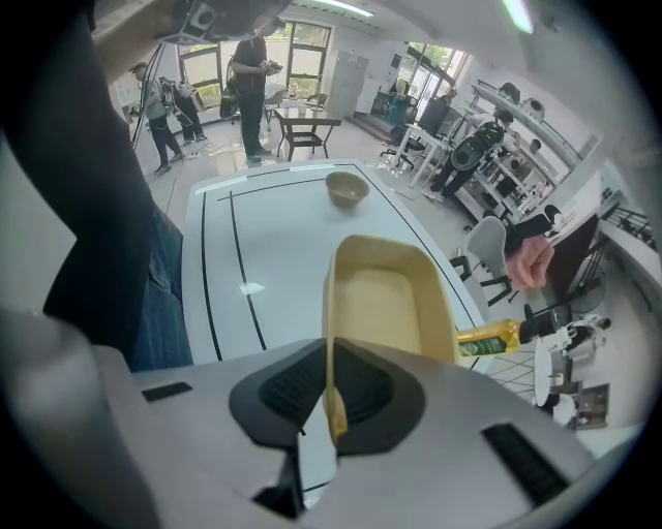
depth at the spot at pixel (286, 156) = 2002 millimetres
the spot at pixel (223, 228) camera distance = 308 millimetres
farthest of the spot at pixel (226, 359) and the spot at pixel (237, 294) = The spot at pixel (237, 294)
the spot at pixel (217, 138) or the spot at pixel (257, 187) farther away = The spot at pixel (217, 138)
the spot at pixel (286, 156) ↔ the spot at pixel (237, 294) distance = 2417 millimetres
distance camera to the spot at pixel (300, 198) = 388 millimetres
3D dist the spot at pixel (300, 198) to the spot at pixel (226, 359) = 382 millimetres
